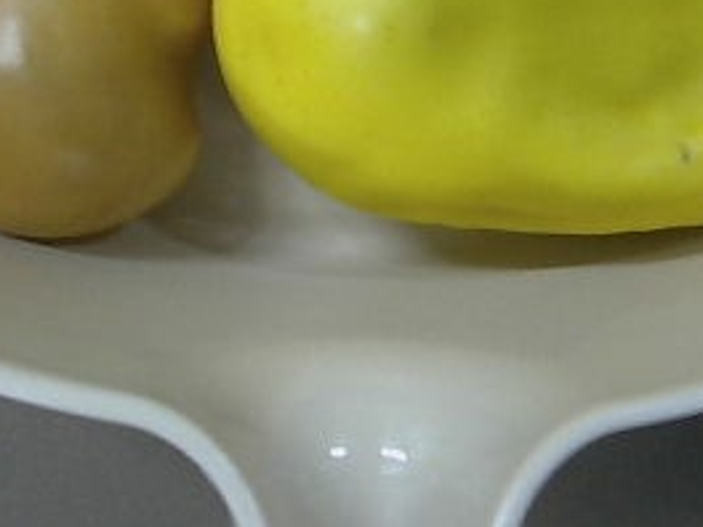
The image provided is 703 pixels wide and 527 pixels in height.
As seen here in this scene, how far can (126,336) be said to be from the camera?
0.494ft

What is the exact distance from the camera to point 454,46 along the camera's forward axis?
143 millimetres

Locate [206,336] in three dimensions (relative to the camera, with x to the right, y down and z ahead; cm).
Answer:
(-1.8, 0.9, 15.6)

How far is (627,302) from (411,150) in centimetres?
3.5

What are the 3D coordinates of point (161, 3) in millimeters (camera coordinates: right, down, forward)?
(-25, -34, 159)

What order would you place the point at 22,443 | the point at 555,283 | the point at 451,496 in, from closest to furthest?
the point at 451,496 < the point at 555,283 < the point at 22,443

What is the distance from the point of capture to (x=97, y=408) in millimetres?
134

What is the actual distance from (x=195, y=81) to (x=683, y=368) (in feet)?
0.243

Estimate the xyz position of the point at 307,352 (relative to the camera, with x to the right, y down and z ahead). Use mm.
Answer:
(-5, 11, 154)

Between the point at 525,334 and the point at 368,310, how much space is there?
0.021 metres

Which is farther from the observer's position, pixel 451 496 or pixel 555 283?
pixel 555 283

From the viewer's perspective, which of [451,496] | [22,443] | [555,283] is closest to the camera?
[451,496]

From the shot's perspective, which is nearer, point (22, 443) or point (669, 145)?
point (669, 145)

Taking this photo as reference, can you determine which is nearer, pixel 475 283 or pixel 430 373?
pixel 430 373

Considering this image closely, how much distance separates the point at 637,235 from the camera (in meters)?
0.175

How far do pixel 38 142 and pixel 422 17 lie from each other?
0.169 feet

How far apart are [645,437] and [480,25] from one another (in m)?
0.101

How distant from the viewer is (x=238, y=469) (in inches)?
5.32

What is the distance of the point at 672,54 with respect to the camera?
0.151 metres

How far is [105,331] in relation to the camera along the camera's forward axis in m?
0.150

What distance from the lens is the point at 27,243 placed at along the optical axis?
0.550ft

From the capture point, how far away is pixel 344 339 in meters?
0.157

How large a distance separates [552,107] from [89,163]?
0.059 metres
